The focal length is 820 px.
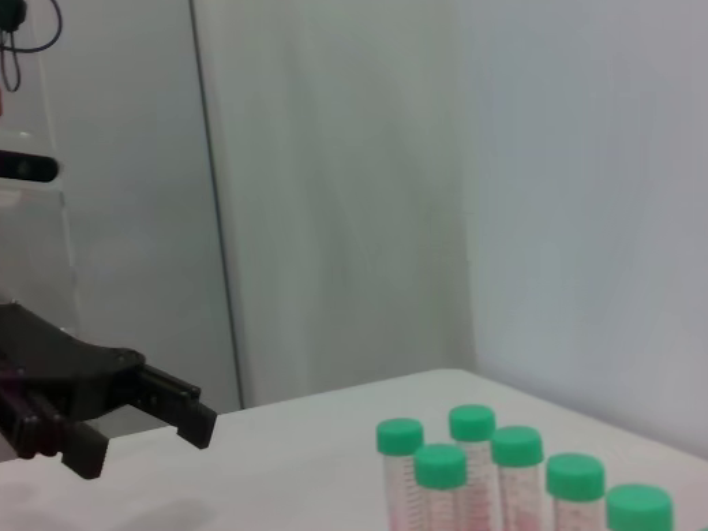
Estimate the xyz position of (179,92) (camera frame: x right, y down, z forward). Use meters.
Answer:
(-0.371, -0.368, 1.744)

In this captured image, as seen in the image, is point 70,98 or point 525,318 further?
point 70,98

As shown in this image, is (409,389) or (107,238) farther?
(107,238)

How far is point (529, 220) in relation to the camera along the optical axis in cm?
78.4

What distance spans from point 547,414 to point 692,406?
0.143 m

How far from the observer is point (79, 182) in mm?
1734

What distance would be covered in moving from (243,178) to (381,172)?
0.547 m

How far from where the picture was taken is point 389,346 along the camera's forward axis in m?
1.223

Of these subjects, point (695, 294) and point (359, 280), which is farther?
point (359, 280)

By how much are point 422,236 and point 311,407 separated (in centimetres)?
32.7

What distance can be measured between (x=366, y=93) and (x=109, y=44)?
31.60 inches

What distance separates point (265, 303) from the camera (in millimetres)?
1642

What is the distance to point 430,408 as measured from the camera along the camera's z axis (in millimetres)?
806

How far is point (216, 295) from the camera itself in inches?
72.76

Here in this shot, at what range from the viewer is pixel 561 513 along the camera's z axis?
0.312 m

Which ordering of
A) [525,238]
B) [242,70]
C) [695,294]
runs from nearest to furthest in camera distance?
[695,294] → [525,238] → [242,70]

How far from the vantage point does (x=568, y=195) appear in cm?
72.8

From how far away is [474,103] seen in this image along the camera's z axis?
83.4cm

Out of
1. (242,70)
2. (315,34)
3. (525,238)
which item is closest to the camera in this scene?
(525,238)

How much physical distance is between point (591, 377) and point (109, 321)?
1.296 metres

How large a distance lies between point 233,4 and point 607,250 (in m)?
0.996

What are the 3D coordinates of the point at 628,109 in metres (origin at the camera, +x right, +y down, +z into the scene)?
(0.213, -0.121, 0.647)

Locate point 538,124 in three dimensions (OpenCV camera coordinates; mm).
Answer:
(166, -127, 749)
